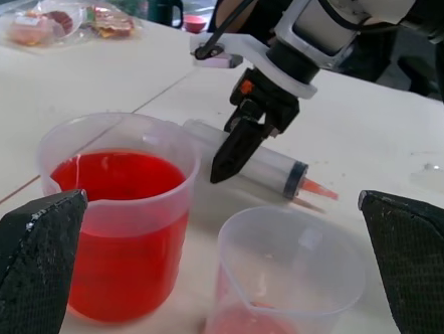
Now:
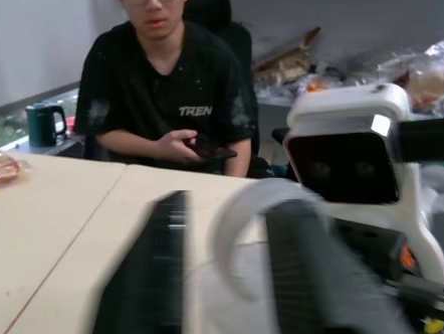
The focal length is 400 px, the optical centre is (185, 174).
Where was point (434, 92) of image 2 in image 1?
out of view
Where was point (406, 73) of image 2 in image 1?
out of view
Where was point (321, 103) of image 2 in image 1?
out of view
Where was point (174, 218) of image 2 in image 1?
on the gripper
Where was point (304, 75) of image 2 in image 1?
out of view
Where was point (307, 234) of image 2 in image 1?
on the gripper
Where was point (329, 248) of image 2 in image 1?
on the gripper
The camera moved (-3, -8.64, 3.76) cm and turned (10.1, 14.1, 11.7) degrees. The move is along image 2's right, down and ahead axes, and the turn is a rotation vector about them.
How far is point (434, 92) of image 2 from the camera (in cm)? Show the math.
In image 1: out of view, so can't triangulate
Estimated depth ~ 138.5 cm
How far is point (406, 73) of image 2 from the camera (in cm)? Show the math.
In image 1: out of view, so can't triangulate
Estimated depth ~ 146.2 cm
